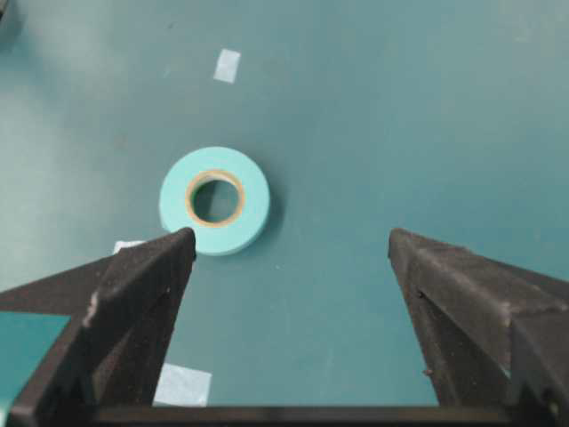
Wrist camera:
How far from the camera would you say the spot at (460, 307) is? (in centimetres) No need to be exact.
11 cm.
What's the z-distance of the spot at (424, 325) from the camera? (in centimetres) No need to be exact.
13 cm.
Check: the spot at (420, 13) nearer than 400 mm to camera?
Yes.
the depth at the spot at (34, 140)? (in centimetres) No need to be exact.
31 cm.
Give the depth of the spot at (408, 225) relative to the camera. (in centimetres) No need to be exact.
29 cm.
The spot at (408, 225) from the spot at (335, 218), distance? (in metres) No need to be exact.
0.04 m.
